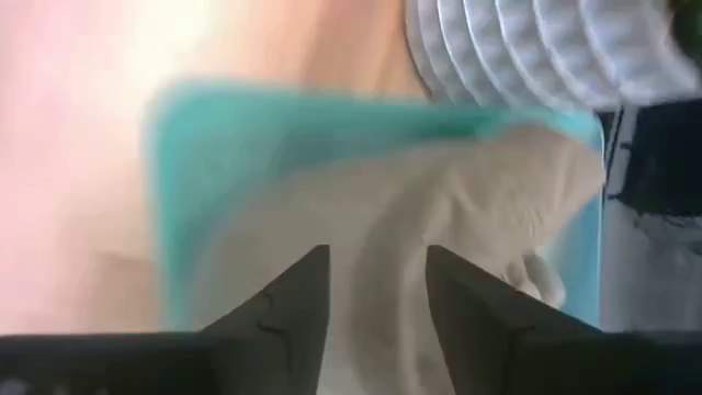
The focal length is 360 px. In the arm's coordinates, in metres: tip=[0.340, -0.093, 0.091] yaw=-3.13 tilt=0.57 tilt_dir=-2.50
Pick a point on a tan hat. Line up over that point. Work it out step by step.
Tan hat: pixel (483, 198)
Going straight down, the gripper lands at: (322, 238)
Gap right in the image: about 0.060 m
Gap up in the image: about 0.017 m
Image right, in the arm's axes = (cos(yaw), sin(yaw)) = (cos(-3.13), sin(-3.13)) = (-1.000, -0.012)
Image up, in the arm's axes = (-sin(yaw), cos(yaw)) = (0.012, -1.000)
Move = gap right * image right + gap up * image up = 0.060 * (-1.000, -0.012) + 0.017 * (0.012, -1.000) = (-0.060, -0.018) m
Goal = tip + move = (0.340, -0.093) + (-0.060, -0.018) = (0.280, -0.111) m
Distance to move = sqrt((-0.060)^2 + (-0.018)^2) = 0.063 m
Lined up before the move (within 0.02 m)? 0.063 >= 0.02, so no
